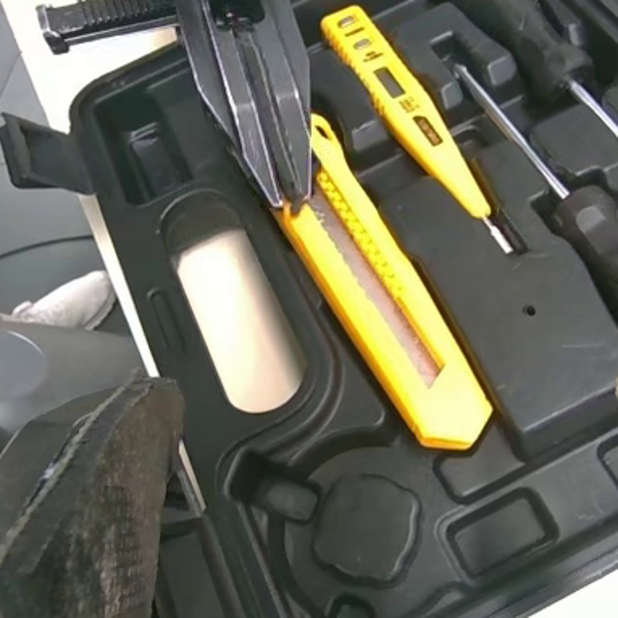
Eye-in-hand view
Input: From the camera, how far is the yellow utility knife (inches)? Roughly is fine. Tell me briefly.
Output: Roughly 7 inches.
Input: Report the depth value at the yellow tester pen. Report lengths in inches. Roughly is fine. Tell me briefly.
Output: Roughly 9 inches.
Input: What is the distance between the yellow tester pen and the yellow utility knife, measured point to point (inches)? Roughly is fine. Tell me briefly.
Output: Somewhere around 4 inches.
